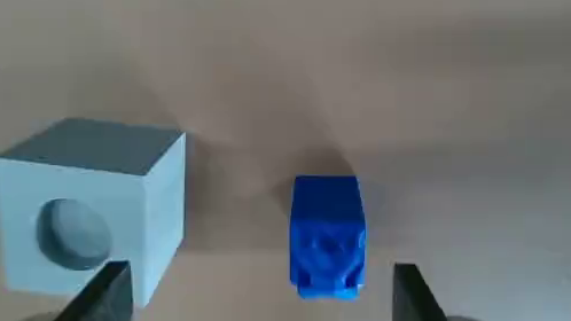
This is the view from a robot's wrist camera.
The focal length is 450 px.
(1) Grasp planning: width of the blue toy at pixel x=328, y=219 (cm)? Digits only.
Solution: 4.3
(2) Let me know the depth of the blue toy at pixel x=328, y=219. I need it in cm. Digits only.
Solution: 25.9
